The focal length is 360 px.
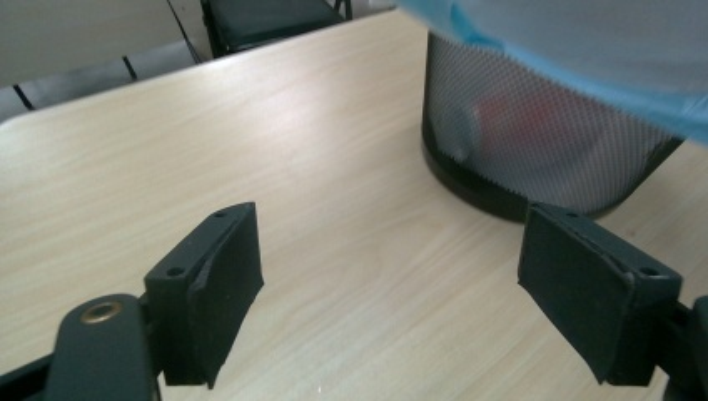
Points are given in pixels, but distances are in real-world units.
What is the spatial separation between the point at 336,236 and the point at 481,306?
0.12 m

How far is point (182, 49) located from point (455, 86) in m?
1.86

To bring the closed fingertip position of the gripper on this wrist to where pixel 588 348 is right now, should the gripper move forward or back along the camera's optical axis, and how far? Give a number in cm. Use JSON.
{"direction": "back", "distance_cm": 3.9}

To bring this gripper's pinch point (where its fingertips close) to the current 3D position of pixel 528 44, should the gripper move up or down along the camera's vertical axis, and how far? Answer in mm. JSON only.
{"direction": "up", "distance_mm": 79}

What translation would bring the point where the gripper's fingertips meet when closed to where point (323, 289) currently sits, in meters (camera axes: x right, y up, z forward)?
(-0.031, -0.054, 0.138)

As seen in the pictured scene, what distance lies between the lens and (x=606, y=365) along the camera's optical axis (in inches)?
2.74

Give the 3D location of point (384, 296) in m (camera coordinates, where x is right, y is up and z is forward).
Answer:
(0.021, -0.066, 0.248)

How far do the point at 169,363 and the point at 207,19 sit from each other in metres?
1.17

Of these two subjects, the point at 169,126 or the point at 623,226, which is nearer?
the point at 623,226

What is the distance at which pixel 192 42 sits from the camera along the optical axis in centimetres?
141.7

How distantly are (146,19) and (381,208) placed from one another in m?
1.39

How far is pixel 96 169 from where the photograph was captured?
331 mm

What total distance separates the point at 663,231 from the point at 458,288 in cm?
18.0

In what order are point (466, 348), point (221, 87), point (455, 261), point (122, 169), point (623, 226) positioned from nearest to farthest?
point (466, 348) < point (455, 261) < point (623, 226) < point (122, 169) < point (221, 87)

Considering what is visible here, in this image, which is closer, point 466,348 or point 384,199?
point 466,348

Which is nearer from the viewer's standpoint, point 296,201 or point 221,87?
point 296,201

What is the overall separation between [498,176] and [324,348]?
0.600 feet

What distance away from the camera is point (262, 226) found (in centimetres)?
28.9

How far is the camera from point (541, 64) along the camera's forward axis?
16.0 cm

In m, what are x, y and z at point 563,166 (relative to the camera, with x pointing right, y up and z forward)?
(0.147, 0.024, 0.253)

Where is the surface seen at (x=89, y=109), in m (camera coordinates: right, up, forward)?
(-0.287, 0.099, 0.390)

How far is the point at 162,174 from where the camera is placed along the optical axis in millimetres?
327

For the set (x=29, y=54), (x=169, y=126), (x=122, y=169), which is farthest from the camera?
(x=29, y=54)

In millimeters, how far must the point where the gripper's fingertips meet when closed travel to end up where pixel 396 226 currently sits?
176

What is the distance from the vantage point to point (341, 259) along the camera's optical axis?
268 mm

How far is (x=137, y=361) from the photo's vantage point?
5.1cm

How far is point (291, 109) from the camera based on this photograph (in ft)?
1.28
